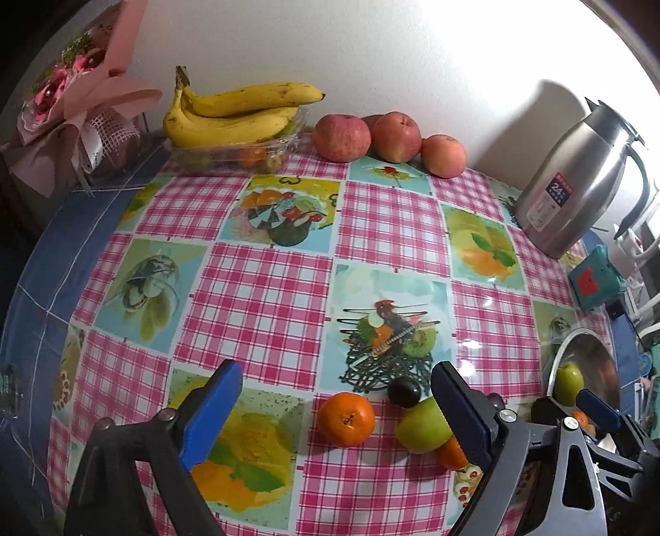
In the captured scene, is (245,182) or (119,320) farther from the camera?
(245,182)

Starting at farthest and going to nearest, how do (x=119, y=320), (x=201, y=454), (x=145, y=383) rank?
(x=119, y=320)
(x=145, y=383)
(x=201, y=454)

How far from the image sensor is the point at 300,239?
0.250 meters

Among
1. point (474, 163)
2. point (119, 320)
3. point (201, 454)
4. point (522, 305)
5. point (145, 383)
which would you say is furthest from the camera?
point (474, 163)

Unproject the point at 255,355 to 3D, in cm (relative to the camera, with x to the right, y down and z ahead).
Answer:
(-6.4, 5.2, 19.4)

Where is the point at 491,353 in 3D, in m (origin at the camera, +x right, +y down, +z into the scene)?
(0.156, 0.063, 0.213)

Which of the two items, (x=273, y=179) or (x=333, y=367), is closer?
(x=333, y=367)

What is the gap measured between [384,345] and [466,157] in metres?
0.310

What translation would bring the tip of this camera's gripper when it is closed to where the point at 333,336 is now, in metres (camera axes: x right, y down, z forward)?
(0.000, 0.003, 0.079)

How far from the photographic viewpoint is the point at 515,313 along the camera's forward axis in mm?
238

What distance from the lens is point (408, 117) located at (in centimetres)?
30.2

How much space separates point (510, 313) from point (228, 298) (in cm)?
29.6

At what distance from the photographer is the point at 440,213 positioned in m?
0.292

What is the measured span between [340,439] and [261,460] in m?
0.067

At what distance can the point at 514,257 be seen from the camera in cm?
27.8

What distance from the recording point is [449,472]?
159 mm

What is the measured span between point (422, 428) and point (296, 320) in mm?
132

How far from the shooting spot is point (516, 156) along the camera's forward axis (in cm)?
32.6

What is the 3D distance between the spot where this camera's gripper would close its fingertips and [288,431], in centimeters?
8.9

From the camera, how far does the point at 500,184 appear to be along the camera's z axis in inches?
14.47

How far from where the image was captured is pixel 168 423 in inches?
2.16

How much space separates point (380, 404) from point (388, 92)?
16.02 inches

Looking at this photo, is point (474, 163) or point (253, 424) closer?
point (253, 424)

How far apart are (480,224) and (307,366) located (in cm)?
28.6

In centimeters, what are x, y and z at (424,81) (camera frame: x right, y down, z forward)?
(13.3, -31.1, 26.4)

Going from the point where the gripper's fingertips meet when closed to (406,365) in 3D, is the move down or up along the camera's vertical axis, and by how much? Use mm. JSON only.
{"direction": "down", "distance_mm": 29}

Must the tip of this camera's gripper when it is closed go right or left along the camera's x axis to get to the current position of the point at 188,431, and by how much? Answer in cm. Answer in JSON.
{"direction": "left", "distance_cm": 4.1}
